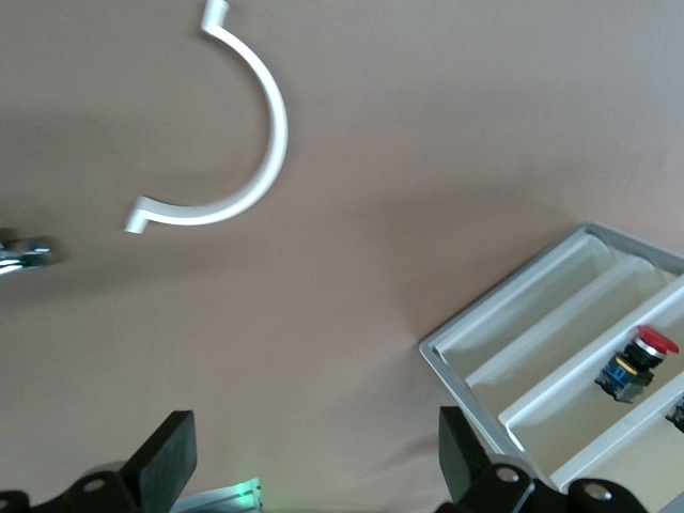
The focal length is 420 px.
[INFO] the red button near column 642, row 358 distance from viewpoint: 40.8 cm.
[INFO] closer: the spot at pixel column 445, row 346 or the spot at pixel column 94, row 354: The spot at pixel column 94, row 354.
[INFO] the spot at pixel column 523, row 131 distance from viewpoint: 45.1 cm.
[INFO] depth to the spot at pixel column 552, row 21: 40.5 cm.
[INFO] the spot at pixel column 397, row 357 distance from viewpoint: 54.2 cm.
